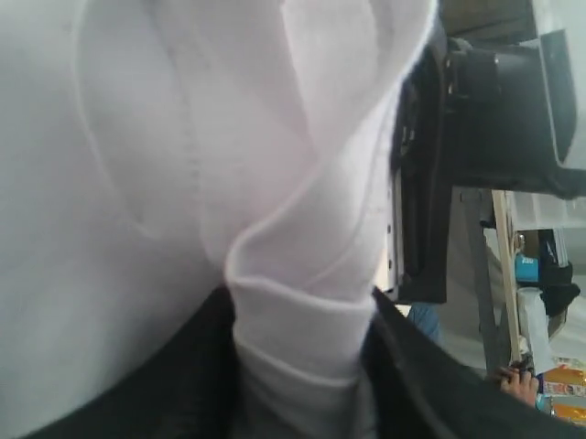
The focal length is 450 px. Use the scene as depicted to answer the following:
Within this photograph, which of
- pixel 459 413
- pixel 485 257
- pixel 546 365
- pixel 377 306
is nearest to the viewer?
pixel 459 413

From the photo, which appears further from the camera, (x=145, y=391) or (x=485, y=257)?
(x=485, y=257)

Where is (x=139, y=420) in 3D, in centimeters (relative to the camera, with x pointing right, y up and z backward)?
(-2.1, -3.1, -6.3)

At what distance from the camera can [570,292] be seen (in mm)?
1895

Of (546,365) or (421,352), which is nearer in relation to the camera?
(421,352)

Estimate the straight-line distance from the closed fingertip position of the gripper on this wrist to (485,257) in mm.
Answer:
2171

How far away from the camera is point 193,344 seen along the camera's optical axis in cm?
8.7

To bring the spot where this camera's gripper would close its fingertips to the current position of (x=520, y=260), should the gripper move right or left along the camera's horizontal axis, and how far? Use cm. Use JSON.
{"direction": "right", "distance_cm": 98.8}

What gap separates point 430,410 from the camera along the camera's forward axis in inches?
2.54

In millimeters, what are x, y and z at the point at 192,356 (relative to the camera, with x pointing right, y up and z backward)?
(-18, -29, -83)

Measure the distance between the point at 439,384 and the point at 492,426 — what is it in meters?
0.01

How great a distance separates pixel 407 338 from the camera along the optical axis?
8.8cm

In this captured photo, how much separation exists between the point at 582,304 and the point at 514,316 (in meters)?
0.29

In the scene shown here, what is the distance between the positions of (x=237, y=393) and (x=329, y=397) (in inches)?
0.96

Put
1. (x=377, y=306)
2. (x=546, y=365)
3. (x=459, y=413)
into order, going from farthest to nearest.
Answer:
(x=546, y=365) > (x=377, y=306) > (x=459, y=413)

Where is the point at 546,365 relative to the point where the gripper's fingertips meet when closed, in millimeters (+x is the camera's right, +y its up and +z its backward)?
(996, -620, -1664)

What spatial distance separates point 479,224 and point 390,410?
7.074 feet

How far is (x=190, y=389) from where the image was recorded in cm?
7.4

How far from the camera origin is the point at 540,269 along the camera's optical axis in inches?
76.24

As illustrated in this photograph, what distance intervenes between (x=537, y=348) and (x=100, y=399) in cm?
208.3

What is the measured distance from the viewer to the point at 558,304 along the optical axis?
6.234 ft

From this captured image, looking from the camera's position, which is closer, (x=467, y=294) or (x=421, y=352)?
(x=421, y=352)

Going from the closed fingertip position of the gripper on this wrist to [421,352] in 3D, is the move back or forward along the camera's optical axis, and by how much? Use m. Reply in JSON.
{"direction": "back", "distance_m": 0.037}

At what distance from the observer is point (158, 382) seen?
7.4 centimetres

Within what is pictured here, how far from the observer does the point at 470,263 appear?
2.13 metres

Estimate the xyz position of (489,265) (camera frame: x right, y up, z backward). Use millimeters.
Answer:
(909, -306, -2086)

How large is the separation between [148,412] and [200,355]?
0.02m
